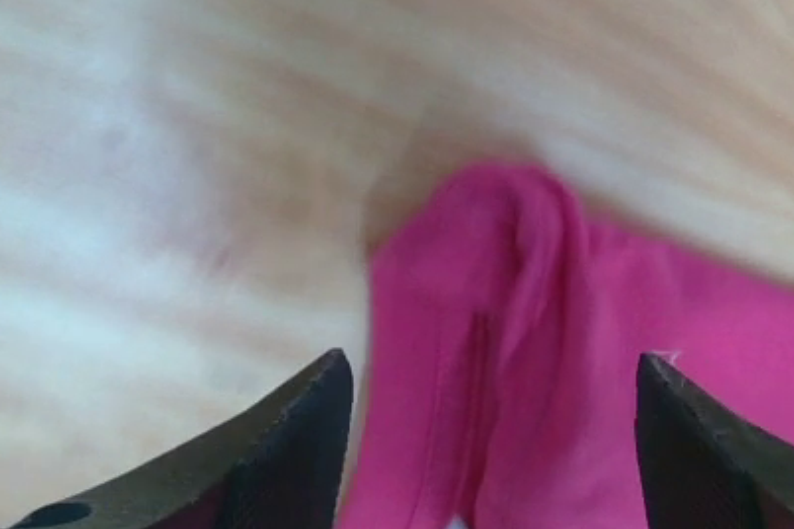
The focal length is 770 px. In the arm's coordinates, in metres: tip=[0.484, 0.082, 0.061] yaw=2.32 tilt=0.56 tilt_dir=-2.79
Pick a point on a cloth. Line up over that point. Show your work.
Cloth: pixel (520, 306)
Going straight down, the gripper lands at: (451, 300)
Gap right in the image ≈ 0.015 m
Gap up in the image ≈ 0.000 m
Image right, in the arm's axes = (cos(yaw), sin(yaw)) = (cos(2.32), sin(2.32)) = (-0.681, 0.732)
Image up, in the arm's axes = (-sin(yaw), cos(yaw)) = (-0.732, -0.681)
Move = gap right × image right + gap up × image up = 0.015 × (-0.681, 0.732) + 0.000 × (-0.732, -0.681) = (-0.010, 0.011) m
New position = tip + move = (0.484, 0.082) + (-0.010, 0.011) = (0.474, 0.093) m
Length of the move = √((-0.010)² + 0.011²) = 0.015 m
Lined up already (within 0.02 m)? 0.015 < 0.02, so yes
